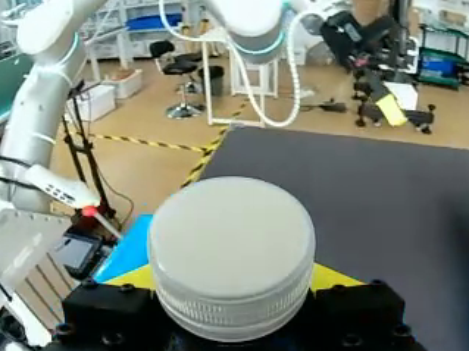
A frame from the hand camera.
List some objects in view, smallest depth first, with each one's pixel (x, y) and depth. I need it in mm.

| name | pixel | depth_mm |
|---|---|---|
| black tripod | [84, 147] | 1353 |
| black stool | [180, 65] | 2605 |
| white storage bin | [97, 102] | 2674 |
| white storage bin | [124, 88] | 3036 |
| cardboard box | [456, 19] | 3468 |
| blue plastic tray | [153, 22] | 4030 |

